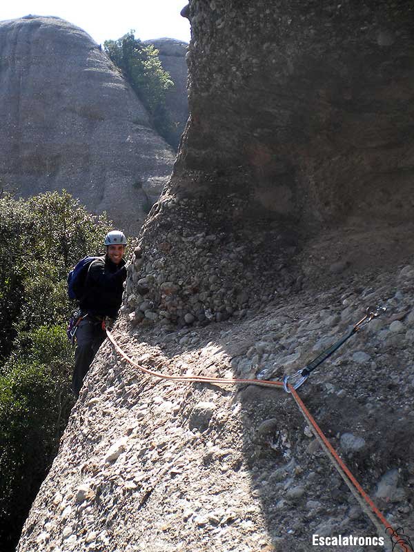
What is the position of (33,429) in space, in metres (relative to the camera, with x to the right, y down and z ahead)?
(-3.05, 2.70, 9.73)

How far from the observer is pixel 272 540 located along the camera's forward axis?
3.07 meters

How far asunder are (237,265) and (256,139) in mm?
1541

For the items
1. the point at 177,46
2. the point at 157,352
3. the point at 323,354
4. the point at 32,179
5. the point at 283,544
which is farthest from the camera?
the point at 177,46

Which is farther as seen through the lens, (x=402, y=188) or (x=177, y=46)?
(x=177, y=46)

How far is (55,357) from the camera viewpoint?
1041 centimetres

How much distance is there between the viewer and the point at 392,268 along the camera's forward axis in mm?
4961

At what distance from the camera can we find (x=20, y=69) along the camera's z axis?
44938 mm

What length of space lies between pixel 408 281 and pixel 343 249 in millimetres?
1303

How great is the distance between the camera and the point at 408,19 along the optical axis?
5016 mm

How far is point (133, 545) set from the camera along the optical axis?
12.0 feet

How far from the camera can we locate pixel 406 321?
3.91 m

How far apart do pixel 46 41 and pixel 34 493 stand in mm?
44532

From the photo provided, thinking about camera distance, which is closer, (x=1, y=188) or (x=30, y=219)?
(x=30, y=219)

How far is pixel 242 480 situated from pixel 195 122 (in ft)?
15.2

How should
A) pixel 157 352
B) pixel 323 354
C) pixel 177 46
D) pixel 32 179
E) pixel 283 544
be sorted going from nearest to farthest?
pixel 283 544
pixel 323 354
pixel 157 352
pixel 32 179
pixel 177 46

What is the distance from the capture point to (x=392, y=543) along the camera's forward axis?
2.76 meters

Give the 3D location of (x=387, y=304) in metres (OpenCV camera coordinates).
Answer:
(1.38, 0.22, 4.23)

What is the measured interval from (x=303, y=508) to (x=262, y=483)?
1.19 feet

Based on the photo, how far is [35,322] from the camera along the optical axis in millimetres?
12492

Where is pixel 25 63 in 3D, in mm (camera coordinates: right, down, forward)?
(-14793, -17263, 45094)

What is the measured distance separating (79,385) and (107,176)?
111 feet

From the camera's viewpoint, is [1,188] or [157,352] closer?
[157,352]
